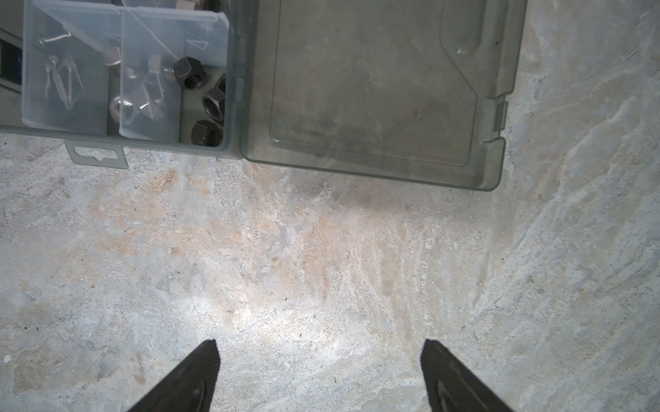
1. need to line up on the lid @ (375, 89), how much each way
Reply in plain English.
To face the lid @ (375, 89) head-on, the hand should translate 5.0 centimetres right and 9.2 centimetres up.
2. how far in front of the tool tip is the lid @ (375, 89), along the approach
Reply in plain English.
Counting only the direction the gripper points, the lid @ (375, 89) is ahead of the jaw tips by 15.9 centimetres.
